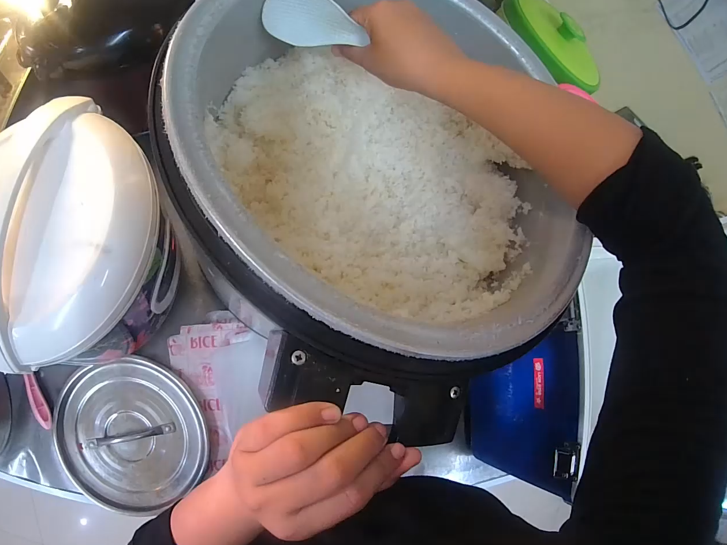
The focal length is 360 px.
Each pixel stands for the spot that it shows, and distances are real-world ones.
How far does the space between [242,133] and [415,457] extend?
303mm

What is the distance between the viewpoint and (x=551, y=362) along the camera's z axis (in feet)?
1.236

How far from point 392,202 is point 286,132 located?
14.2 centimetres

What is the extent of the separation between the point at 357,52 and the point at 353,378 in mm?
265

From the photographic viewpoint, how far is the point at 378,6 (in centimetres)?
23.3

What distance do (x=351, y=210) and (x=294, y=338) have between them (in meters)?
0.229

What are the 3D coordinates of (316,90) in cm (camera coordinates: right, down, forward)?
(-4.0, -18.5, 32.7)

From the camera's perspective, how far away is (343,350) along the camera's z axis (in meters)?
0.187

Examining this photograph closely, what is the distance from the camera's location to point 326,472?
0.147 m

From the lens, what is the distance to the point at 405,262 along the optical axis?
335mm

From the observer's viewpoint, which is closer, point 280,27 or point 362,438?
point 362,438

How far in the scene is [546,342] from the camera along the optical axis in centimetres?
38.7

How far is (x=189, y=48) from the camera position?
0.569 feet

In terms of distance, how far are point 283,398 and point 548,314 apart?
0.186 metres

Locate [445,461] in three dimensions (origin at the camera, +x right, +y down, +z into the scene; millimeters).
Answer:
(149, 301, 515)

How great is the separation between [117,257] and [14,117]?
1.053 feet

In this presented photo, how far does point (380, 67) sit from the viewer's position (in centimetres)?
25.9

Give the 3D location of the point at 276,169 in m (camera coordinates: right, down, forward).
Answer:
(-0.081, -0.101, 0.329)

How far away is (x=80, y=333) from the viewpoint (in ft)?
0.685

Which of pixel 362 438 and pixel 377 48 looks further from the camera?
pixel 377 48
